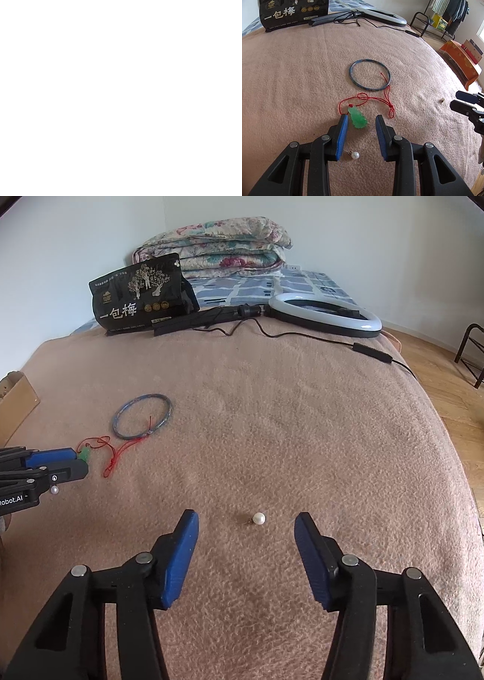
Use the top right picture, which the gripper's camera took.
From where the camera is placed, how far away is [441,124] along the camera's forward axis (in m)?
0.15

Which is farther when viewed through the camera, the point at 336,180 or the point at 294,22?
the point at 294,22

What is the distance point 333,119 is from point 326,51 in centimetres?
13.6

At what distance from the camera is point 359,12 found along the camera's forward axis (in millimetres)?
322

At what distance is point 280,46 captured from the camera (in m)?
0.17

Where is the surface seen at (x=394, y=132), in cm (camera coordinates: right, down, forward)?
(2.7, 3.0, 8.7)

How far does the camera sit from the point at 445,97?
194 millimetres

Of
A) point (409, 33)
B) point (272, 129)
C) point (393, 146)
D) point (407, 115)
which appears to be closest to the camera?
point (393, 146)

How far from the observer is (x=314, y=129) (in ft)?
0.36

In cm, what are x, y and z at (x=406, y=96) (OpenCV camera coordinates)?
(7.1, -0.2, 16.6)

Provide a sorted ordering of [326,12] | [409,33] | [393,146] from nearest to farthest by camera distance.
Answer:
[393,146], [326,12], [409,33]

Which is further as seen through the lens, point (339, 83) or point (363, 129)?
point (339, 83)

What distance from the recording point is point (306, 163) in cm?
8.9

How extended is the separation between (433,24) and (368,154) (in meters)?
2.27

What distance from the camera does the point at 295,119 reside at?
11.1 cm

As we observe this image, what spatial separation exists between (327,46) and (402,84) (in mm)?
164

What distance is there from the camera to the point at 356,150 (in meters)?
0.11

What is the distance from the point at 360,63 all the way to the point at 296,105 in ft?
0.41

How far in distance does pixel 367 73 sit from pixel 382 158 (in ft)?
0.42

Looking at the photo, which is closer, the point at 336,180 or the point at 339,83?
the point at 336,180

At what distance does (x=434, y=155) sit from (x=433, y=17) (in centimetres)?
227.7

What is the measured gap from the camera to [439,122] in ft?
0.51

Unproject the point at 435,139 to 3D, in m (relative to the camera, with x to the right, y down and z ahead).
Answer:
(0.119, 0.070, 0.136)
